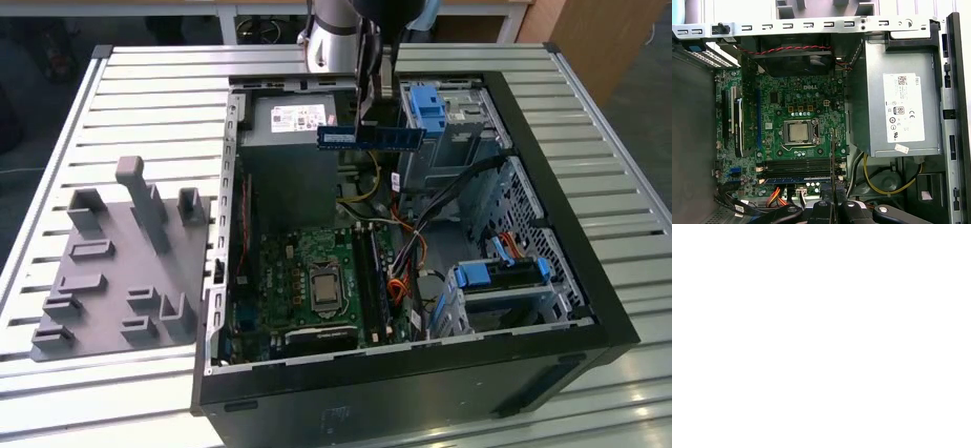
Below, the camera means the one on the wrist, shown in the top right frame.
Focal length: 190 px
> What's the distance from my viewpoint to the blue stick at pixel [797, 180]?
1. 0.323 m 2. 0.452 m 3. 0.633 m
1. 0.323 m
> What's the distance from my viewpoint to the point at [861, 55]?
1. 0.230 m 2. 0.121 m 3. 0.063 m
1. 0.230 m
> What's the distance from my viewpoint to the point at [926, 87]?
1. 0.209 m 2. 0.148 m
1. 0.209 m
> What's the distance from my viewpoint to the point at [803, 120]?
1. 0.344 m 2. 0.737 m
1. 0.344 m
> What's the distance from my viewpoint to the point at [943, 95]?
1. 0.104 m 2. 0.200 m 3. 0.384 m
2. 0.200 m
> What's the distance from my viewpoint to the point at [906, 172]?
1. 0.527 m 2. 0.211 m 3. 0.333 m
3. 0.333 m
